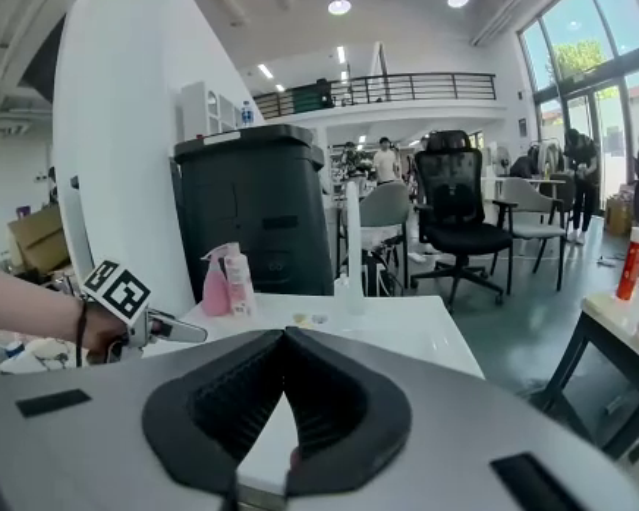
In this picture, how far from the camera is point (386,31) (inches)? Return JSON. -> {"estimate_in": 142.6}
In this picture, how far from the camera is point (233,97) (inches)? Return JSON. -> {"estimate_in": 91.2}
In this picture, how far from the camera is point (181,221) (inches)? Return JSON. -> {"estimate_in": 28.7}
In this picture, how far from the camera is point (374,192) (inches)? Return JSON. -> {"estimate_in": 49.5}
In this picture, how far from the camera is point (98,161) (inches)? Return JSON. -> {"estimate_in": 15.1}
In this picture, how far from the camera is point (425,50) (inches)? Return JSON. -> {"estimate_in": 152.6}
